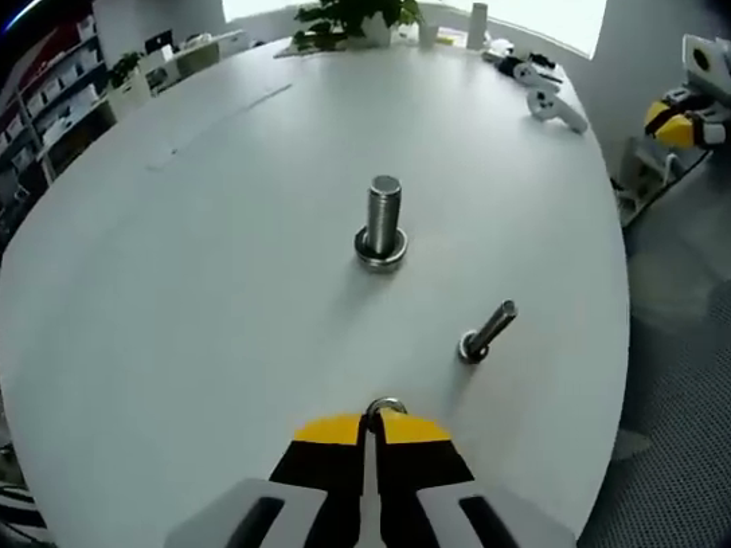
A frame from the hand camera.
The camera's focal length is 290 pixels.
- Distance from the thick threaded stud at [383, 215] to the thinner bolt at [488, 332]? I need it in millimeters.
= 88
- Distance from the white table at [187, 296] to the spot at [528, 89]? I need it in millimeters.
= 803
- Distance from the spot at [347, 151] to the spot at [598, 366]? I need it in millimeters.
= 317
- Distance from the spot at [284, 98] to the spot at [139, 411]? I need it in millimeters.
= 474
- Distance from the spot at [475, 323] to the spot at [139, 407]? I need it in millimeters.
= 251
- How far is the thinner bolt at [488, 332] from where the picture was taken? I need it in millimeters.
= 136
